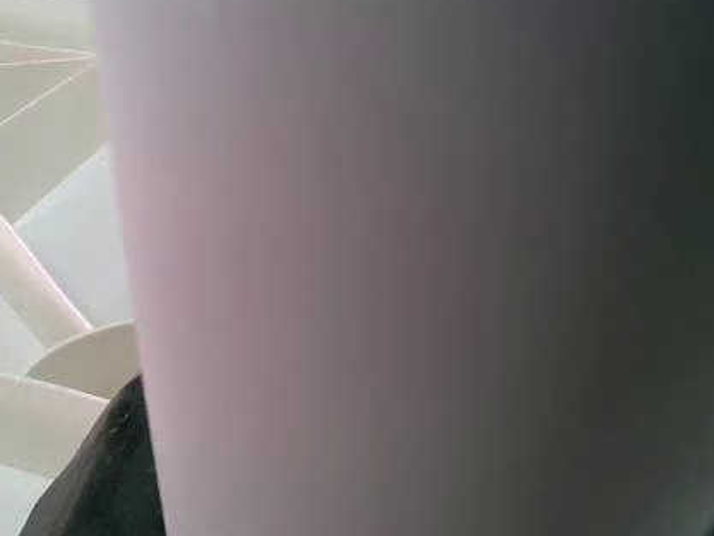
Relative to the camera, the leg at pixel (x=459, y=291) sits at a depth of 1.9 inches.
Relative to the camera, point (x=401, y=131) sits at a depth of 1.8 inches.
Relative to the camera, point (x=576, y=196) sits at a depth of 1.8 inches.
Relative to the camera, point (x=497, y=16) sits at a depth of 1.6 inches.
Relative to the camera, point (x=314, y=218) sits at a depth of 1.9 inches.
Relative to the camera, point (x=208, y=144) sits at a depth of 2.0 inches.
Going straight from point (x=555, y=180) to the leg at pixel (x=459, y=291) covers 0.4 inches.
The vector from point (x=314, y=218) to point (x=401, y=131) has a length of 0.3 inches.
